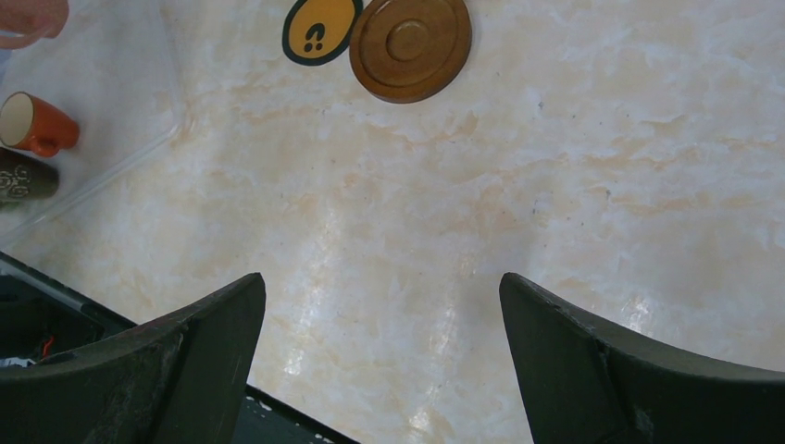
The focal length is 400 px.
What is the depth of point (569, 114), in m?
0.302
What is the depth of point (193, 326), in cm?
9.3
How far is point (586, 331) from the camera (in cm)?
8.9
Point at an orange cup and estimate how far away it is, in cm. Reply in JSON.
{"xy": [39, 129], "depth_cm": 44.5}
